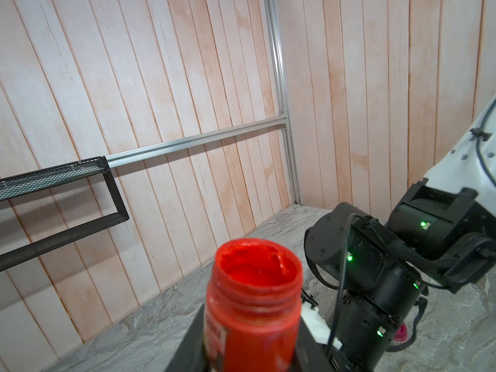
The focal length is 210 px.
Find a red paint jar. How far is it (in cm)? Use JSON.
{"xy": [259, 346], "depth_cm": 5.7}
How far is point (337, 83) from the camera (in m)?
0.716
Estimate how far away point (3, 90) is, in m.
0.406
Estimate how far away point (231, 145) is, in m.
0.753
